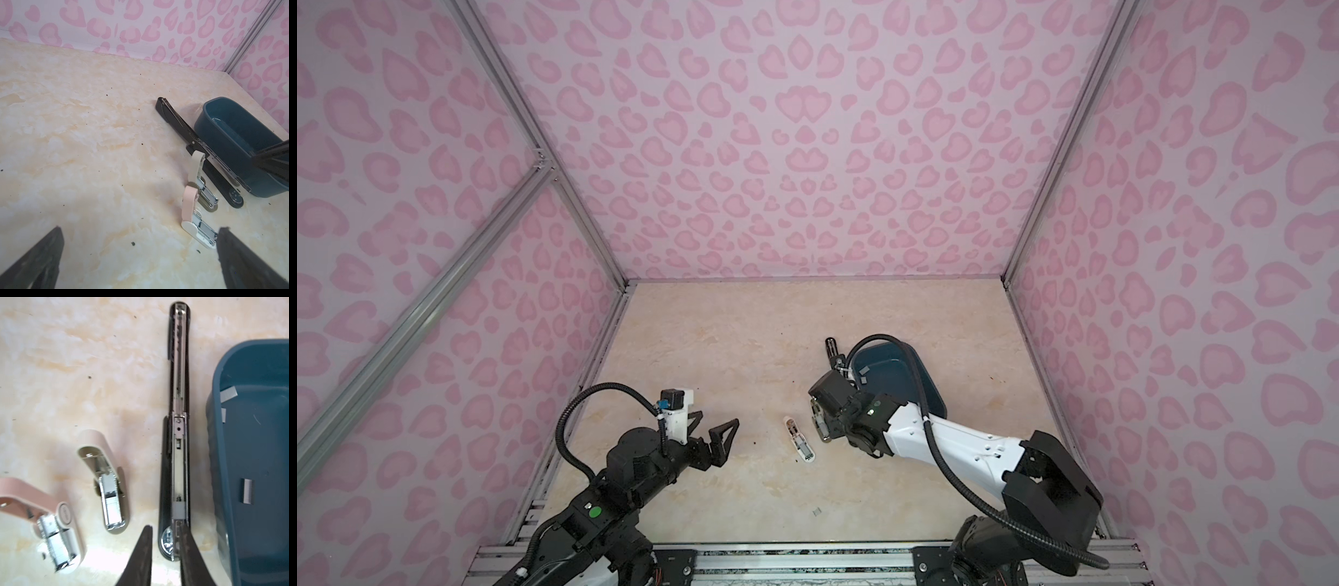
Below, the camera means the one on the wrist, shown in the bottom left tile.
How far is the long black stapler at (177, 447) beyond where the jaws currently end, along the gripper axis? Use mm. Roughly 91 mm.
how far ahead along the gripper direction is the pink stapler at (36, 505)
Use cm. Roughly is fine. Approximately 4 cm.
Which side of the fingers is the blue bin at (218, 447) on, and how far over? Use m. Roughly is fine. Approximately 0.05 m right.
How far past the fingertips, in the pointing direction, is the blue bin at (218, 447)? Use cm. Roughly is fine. Something like 6 cm.
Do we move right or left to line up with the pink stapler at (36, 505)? Should be left.
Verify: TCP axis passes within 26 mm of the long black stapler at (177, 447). Yes.
